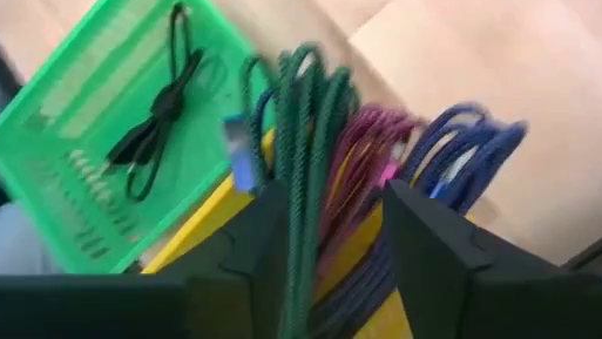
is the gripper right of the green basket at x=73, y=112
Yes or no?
Yes
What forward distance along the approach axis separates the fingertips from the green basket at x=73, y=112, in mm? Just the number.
129
